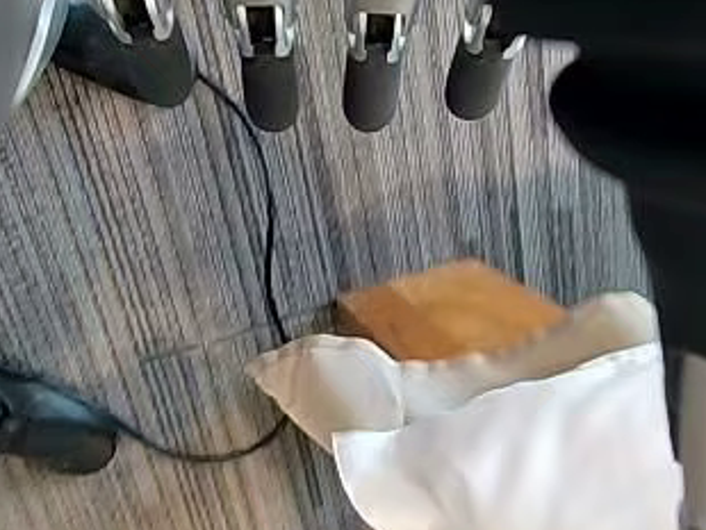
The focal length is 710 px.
The spot at column 46, row 299 or the spot at column 256, row 17: which one is nearer the camera?
spot at column 256, row 17
The spot at column 688, row 267 or the spot at column 87, row 506: which one is nearer the camera?
spot at column 688, row 267
The spot at column 105, row 421 or the spot at column 481, row 510: which one is nearer the camera?
spot at column 481, row 510
